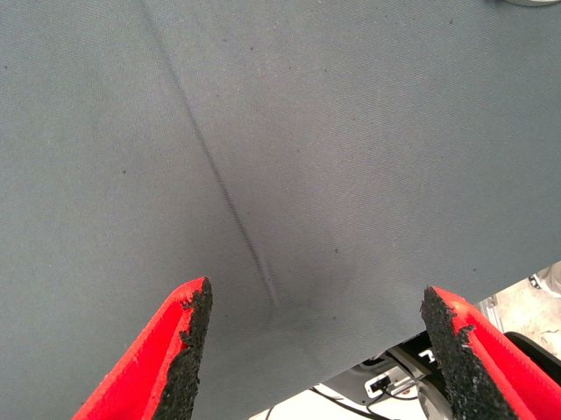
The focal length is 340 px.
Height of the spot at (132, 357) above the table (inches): 5.1
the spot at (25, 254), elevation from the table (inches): 0.0
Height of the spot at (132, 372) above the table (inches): 5.2
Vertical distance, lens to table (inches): 7.7
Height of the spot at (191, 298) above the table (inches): 4.5
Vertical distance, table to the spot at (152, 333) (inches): 4.9
